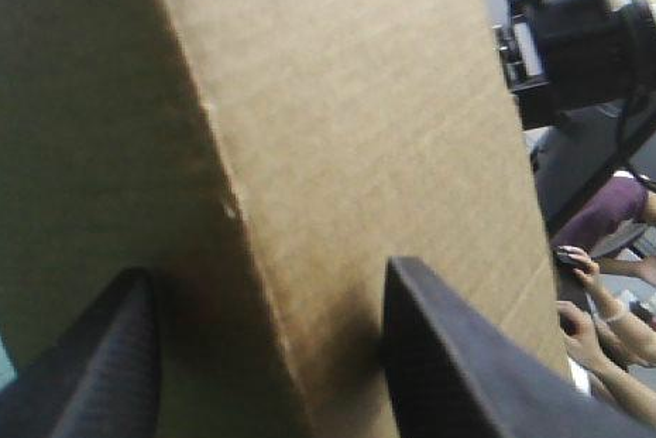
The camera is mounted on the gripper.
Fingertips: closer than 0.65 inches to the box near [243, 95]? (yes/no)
No.
